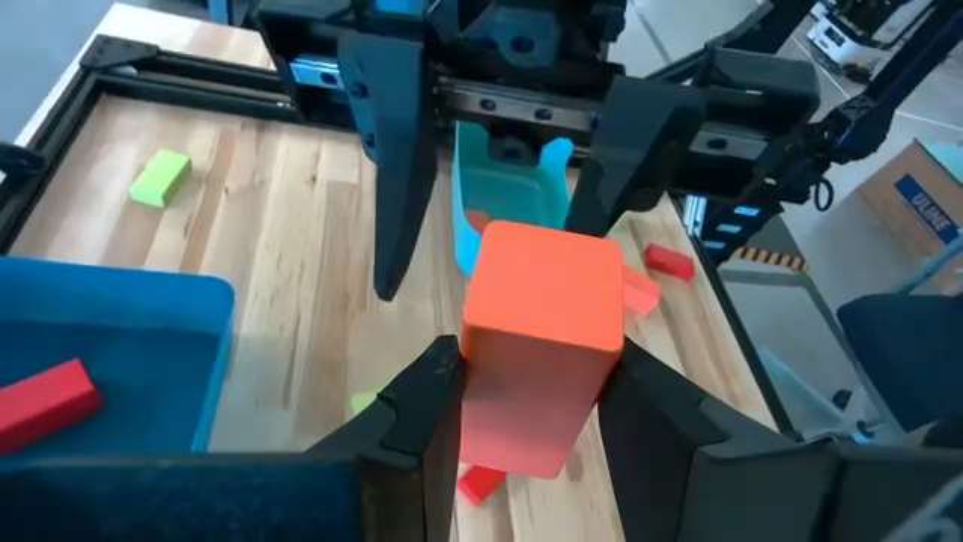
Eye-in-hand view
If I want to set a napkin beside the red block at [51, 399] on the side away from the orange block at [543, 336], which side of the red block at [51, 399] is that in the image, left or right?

Left.

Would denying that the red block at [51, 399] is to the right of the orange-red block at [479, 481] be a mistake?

No.

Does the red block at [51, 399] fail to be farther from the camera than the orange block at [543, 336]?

No.

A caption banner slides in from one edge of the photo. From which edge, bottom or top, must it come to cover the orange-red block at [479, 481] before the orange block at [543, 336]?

Bottom.

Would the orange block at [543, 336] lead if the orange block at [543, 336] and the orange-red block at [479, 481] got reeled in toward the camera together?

Yes.

